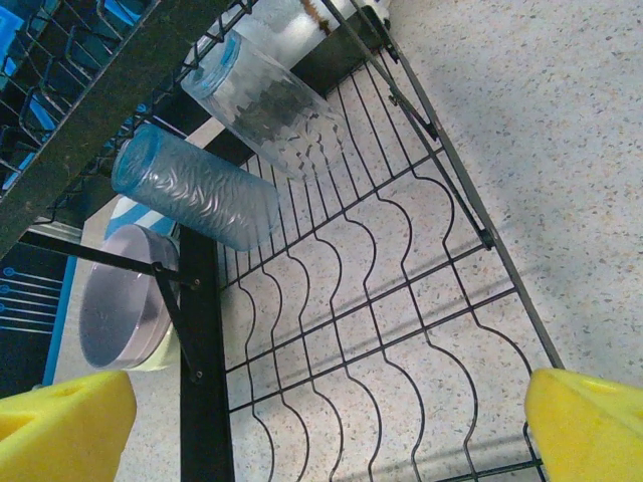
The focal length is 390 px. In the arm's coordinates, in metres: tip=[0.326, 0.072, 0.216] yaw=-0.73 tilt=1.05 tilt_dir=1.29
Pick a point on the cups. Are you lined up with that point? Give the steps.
Cups: pixel (266, 100)
Where the gripper would land if lowered vertically: (532, 412)
Offset right in the picture ≈ -0.128 m
Offset up in the picture ≈ 0.244 m
Picture right, in the arm's axes = (cos(yaw), sin(yaw)) = (cos(-0.73), sin(-0.73)) = (0.745, -0.667)
Picture up, in the arm's axes = (-sin(yaw), cos(yaw)) = (0.667, 0.745)
Move = offset right * picture right + offset up * picture up = -0.128 * (0.745, -0.667) + 0.244 * (0.667, 0.745) = (0.067, 0.267) m
Target = tip + move = (0.326, 0.072) + (0.067, 0.267) = (0.393, 0.339) m
Distance to move = sqrt(0.067^2 + 0.267^2) = 0.275 m
Lined up (within 0.02 m)? 0.275 >= 0.02, so no
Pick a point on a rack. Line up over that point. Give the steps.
Rack: pixel (201, 331)
Where the gripper would land if lowered vertically: (532, 412)
Offset right in the picture ≈ -0.270 m
Offset up in the picture ≈ 0.081 m
Picture right, in the arm's axes = (cos(yaw), sin(yaw)) = (cos(-0.73), sin(-0.73)) = (0.745, -0.667)
Picture up, in the arm's axes = (-sin(yaw), cos(yaw)) = (0.667, 0.745)
Move = offset right * picture right + offset up * picture up = -0.270 * (0.745, -0.667) + 0.081 * (0.667, 0.745) = (-0.147, 0.240) m
Target = tip + move = (0.326, 0.072) + (-0.147, 0.240) = (0.179, 0.312) m
Distance to move = sqrt((-0.147)^2 + 0.240^2) = 0.281 m
Lined up before the move (within 0.02 m)? 0.281 >= 0.02, so no
